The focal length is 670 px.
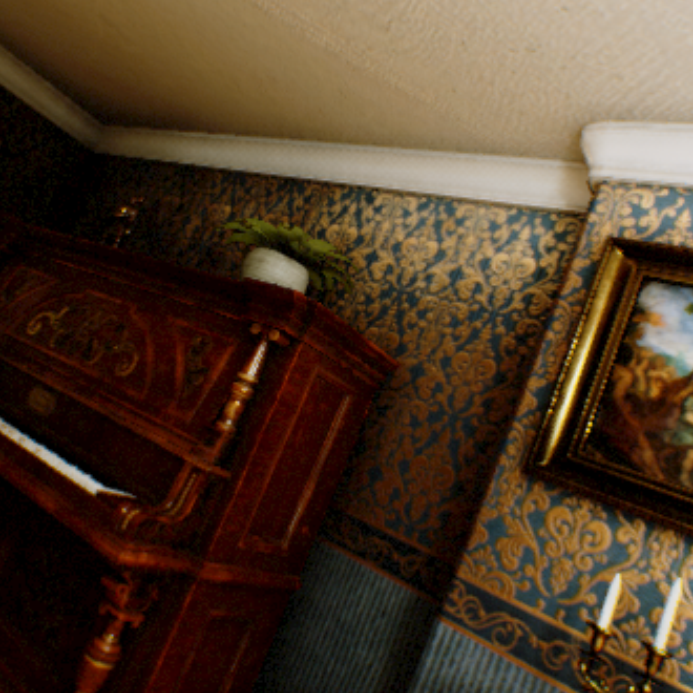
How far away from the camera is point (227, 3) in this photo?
3.06 meters

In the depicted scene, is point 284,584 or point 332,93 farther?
point 332,93

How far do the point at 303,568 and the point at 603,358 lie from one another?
67.9 inches

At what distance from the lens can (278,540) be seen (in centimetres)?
300

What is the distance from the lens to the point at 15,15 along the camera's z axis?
4.11 meters

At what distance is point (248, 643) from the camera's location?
296 centimetres

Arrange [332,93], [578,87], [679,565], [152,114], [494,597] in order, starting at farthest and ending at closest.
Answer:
1. [152,114]
2. [332,93]
3. [578,87]
4. [494,597]
5. [679,565]

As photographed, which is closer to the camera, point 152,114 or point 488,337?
point 488,337

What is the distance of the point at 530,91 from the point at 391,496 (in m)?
1.90

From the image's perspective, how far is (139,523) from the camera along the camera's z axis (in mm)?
2411

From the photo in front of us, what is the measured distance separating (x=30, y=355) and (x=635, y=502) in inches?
116

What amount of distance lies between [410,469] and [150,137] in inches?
136

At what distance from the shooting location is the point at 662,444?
2.38 meters

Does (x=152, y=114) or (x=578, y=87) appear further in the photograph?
(x=152, y=114)

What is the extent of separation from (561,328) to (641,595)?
1.00 meters

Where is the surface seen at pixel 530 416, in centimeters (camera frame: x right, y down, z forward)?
(71, 27, 266)

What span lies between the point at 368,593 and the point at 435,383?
1.01 metres

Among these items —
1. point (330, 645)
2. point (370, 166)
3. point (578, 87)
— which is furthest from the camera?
point (370, 166)

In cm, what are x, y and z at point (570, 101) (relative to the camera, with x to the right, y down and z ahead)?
(92, -102, 277)

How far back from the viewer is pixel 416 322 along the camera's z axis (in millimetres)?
3458

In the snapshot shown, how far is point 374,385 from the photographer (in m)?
3.25

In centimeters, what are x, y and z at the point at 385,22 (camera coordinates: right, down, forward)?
(16, -136, 274)

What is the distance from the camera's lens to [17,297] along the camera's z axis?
3.86 metres
